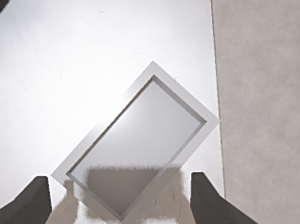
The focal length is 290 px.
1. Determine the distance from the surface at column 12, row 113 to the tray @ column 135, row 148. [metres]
0.093 m
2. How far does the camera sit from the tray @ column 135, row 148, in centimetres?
21.3 cm
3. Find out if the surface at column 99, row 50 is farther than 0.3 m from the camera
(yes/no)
no
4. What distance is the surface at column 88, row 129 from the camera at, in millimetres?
213 mm
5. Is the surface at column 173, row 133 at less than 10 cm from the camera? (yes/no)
no
